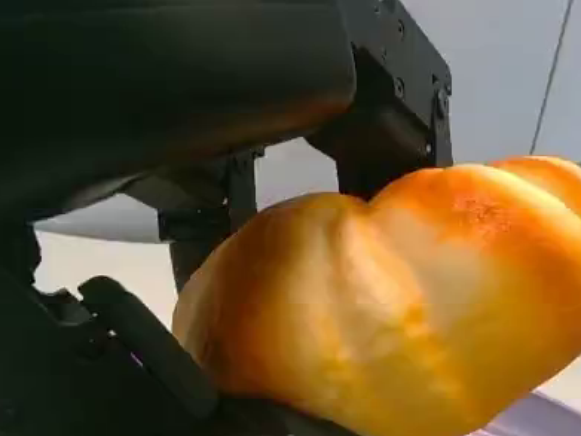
farthest of pixel <11, 286> and pixel <528, 136> = pixel <528, 136>
estimated 3D distance, pixel <495, 0> to pixel <528, 136> = 12.3 cm
pixel <198, 40> observed depth = 6.9 cm
far object pixel <272, 15> vs pixel <495, 0> = pixel <495, 0>
pixel <526, 97> depth estimate = 48.8 cm
